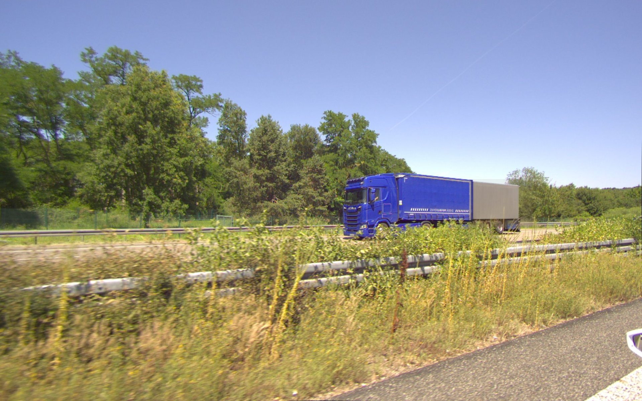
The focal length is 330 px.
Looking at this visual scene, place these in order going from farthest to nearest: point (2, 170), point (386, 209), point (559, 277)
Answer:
point (2, 170), point (386, 209), point (559, 277)

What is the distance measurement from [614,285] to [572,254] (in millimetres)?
1317

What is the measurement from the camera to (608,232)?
327 inches

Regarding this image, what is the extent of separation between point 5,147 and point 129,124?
8.63 m

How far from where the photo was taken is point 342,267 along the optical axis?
4151mm

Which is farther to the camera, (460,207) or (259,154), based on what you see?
(259,154)

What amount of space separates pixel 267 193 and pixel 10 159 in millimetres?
26211

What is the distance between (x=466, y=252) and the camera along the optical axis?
5030 millimetres

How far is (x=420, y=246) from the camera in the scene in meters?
5.13

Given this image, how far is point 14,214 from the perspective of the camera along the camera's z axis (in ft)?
92.3

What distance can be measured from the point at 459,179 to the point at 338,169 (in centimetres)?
4636

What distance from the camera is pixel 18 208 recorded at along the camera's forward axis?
28.9 m

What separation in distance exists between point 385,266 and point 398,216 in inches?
647

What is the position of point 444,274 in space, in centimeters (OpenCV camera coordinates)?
(168, 96, 457)

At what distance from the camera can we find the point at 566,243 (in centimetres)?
737

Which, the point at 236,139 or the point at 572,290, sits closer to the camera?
the point at 572,290

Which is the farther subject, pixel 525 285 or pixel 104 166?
pixel 104 166

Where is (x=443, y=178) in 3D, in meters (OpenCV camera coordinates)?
(8.37, -1.66, 22.92)

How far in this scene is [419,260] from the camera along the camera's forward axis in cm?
513

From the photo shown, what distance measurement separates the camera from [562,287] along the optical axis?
16.7 feet

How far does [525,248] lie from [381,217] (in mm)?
14185

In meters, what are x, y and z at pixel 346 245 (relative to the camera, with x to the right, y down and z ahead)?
(0.31, 0.56, 4.48)

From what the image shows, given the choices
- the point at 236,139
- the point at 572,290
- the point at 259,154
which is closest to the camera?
the point at 572,290
